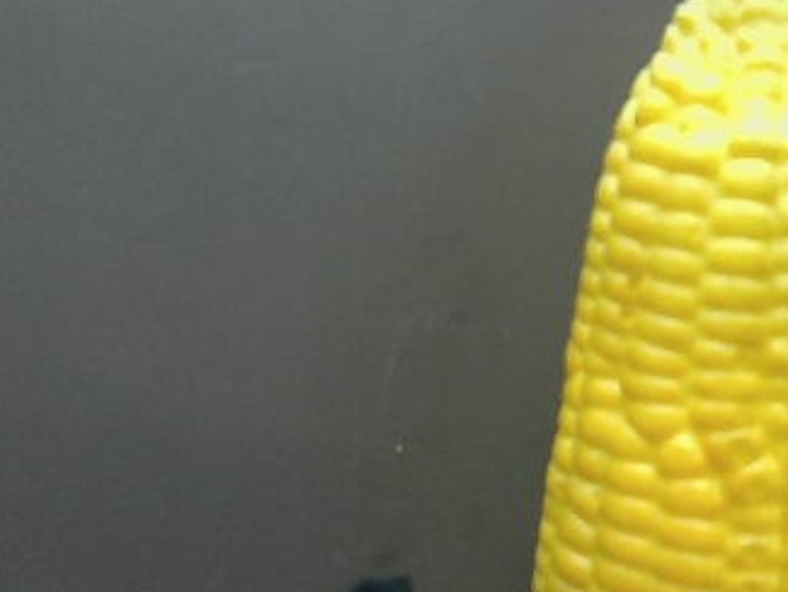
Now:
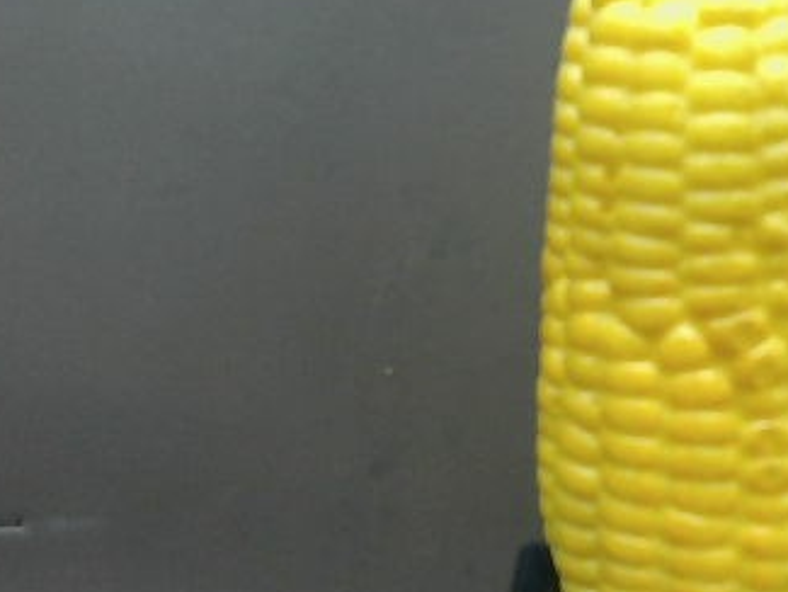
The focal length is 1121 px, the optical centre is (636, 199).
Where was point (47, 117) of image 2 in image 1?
[24, 149]
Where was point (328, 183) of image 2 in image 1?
[339, 234]
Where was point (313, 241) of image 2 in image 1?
[321, 300]
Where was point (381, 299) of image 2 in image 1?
[396, 369]
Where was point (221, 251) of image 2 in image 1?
[216, 307]
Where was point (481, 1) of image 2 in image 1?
[522, 30]
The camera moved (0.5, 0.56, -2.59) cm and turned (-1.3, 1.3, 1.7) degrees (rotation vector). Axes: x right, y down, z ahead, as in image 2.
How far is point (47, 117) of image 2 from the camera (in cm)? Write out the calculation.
In image 1: (24, 149)
Lens distortion: small
Corrected for the turn = (24, 149) rotated by (1.3, -1.3, -1.7) degrees = (-12, 142)
Disparity in x = -12 - 47 = -59 px
Pixels from centre = -12 - 636 = -648 px
Depth = (focal length * move right - pixels from centre * move ahead) / disparity = (1121 * 0.5 - (-648) * (-2.59)) / (-59) = (560.5 - 1678.32) / (-59) = -1117.82 / (-59) = 18.9 cm
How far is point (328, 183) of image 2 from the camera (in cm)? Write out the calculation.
In image 1: (339, 234)
Lens distortion: small
Corrected for the turn = (339, 234) rotated by (1.3, -1.3, -1.7) degrees = (313, 218)
Disparity in y = 218 - 183 = 35 px
Pixels from centre = 218 - 199 = 19 px
Depth = (focal length * move down - pixels from centre * move ahead) / disparity = (1121 * 0.56 - 19 * (-2.59)) / 35 = (627.76 - (-49.21)) / 35 = 676.97 / 35 = 19.3 cm
